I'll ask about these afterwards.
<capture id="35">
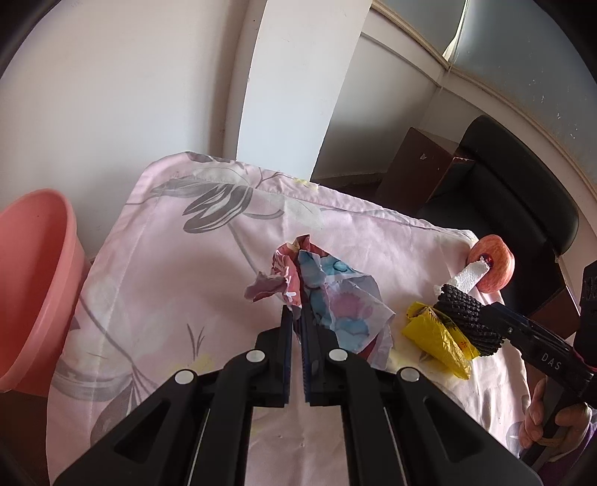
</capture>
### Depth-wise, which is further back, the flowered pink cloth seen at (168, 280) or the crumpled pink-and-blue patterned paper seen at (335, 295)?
flowered pink cloth

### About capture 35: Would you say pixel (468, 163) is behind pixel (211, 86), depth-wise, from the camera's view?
yes

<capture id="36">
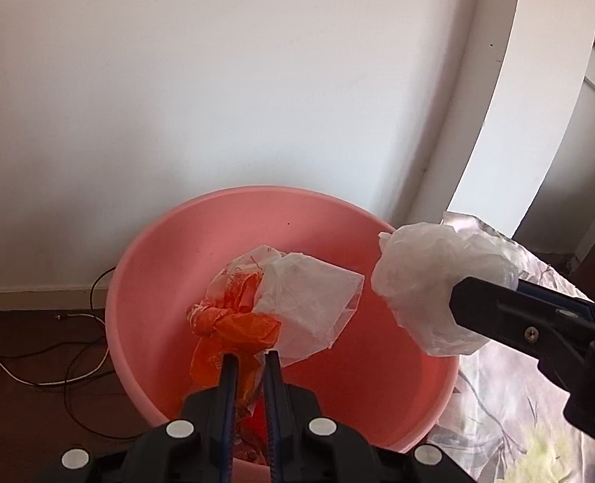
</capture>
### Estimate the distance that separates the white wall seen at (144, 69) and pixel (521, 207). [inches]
32

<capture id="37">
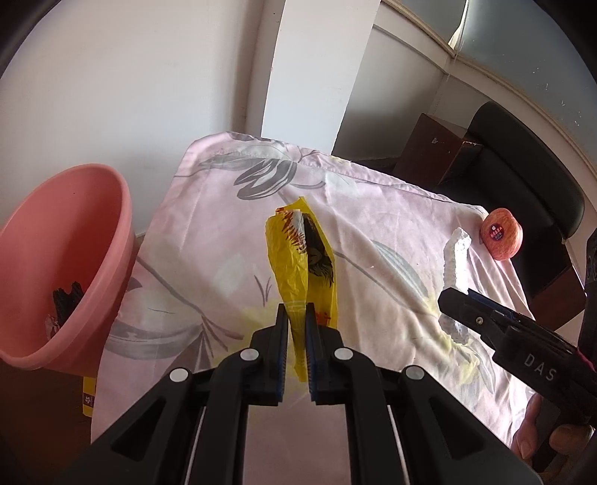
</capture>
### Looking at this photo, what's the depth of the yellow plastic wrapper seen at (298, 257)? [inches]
5

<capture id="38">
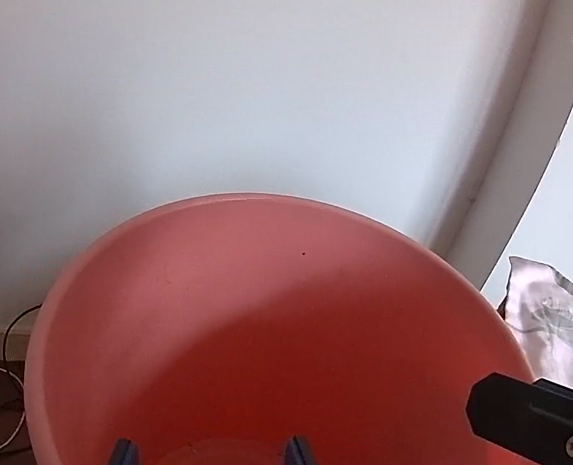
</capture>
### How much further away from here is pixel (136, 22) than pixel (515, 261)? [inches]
5

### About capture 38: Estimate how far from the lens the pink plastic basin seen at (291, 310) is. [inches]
11

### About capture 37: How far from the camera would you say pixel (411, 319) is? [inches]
7

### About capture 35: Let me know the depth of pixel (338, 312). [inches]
5

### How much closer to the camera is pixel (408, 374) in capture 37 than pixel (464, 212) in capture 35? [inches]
28

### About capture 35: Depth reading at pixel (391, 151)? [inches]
51

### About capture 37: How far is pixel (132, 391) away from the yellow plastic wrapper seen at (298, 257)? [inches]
5

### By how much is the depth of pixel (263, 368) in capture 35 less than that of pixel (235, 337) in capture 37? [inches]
3

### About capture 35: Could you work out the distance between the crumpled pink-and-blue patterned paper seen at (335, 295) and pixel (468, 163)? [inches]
38

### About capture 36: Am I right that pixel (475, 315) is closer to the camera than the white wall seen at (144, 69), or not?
yes

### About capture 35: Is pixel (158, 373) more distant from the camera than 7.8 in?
no

